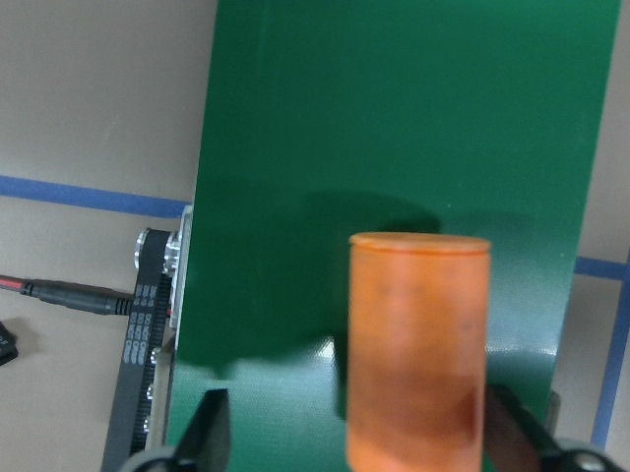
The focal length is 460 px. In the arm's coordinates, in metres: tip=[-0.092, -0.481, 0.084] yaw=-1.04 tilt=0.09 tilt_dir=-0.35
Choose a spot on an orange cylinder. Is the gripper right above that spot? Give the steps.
Orange cylinder: pixel (418, 285)
Where the gripper would land: (353, 401)
Gap right in the image ≈ 0.018 m
Gap up in the image ≈ 0.043 m
Image right, in the arm's axes = (cos(yaw), sin(yaw)) = (cos(-1.04), sin(-1.04)) = (0.506, -0.862)
Image up, in the arm's axes = (-sin(yaw), cos(yaw)) = (0.862, 0.506)
Move = gap right × image right + gap up × image up = 0.018 × (0.506, -0.862) + 0.043 × (0.862, 0.506) = (0.046, 0.006) m
Goal = tip + move = (-0.092, -0.481) + (0.046, 0.006) = (-0.046, -0.475) m
Length of the move = √(0.046² + 0.006²) = 0.046 m
Lined up (within 0.02 m)? 0.046 ≥ 0.02, so no
